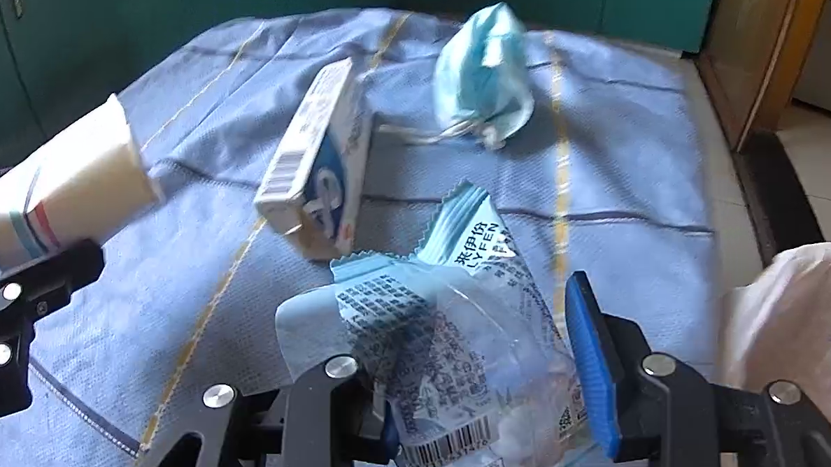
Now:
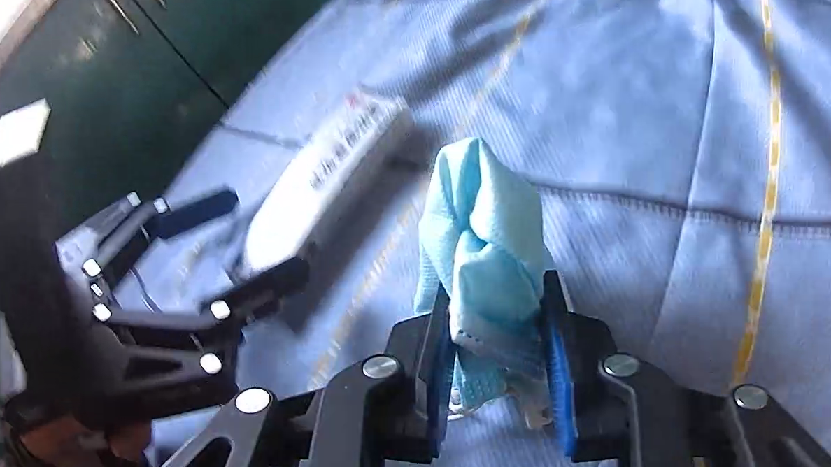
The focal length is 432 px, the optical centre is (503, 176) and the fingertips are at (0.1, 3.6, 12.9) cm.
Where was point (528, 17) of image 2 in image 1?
[360, 81]
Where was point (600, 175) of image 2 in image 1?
[423, 191]
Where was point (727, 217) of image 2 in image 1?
[531, 216]
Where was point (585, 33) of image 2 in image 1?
[409, 96]
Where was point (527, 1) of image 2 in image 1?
[359, 69]
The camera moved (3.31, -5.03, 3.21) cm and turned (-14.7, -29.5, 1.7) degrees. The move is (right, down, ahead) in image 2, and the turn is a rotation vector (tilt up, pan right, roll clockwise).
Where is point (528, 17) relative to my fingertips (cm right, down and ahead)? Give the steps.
Same point in image 1: (360, 81)
Lens distortion: small
Without the rotation = (360, 81) rotated by (14.7, 29.5, -1.7) degrees = (582, -40)
Disparity in y = -40 − 17 = -57 px
Pixels from centre = -40 − 176 = -216 px
Depth = (focal length × move down − pixels from centre × move ahead) ÷ disparity = (432 × (-5.03) − (-216) × 3.21) ÷ (-57) = (-2172.96 − (-693.36)) ÷ (-57) = -1479.6 ÷ (-57) = 26.0 cm
Right of the camera ≈ 1.6 cm
Down from the camera ≈ -10.1 cm
Offset = (right, down, depth) − fingertips = (1.6, -10.1, 26.0) − (0.1, 3.6, 12.9) = (1.5, -13.7, 13.1) cm
Is that point where the fingertips would close? no
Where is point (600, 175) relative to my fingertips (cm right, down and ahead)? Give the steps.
Same point in image 1: (423, 191)
Lens distortion: small
Without the rotation = (423, 191) rotated by (14.7, 29.5, -1.7) degrees = (653, 73)
Disparity in y = 73 − 175 = -102 px
Pixels from centre = 73 − 176 = -103 px
Depth = (focal length × move down − pixels from centre × move ahead) ÷ disparity = (432 × (-5.03) − (-103) × 3.21) ÷ (-102) = (-2172.96 − (-330.63)) ÷ (-102) = -1842.33 ÷ (-102) = 18.1 cm
Right of the camera = (x − centre x) × depth ÷ focal length = (600 − 503) × 18.1 ÷ 432 = 4.1 cm
Down from the camera = (y − centre y) × depth ÷ focal length = (175 − 176) × 18.1 ÷ 432 = 0.0 cm
Offset = (right, down, depth) − fingertips = (4.1, 0.0, 18.1) − (0.1, 3.6, 12.9) = (4.0, -3.6, 5.2) cm
Is that point where the fingertips would close? no
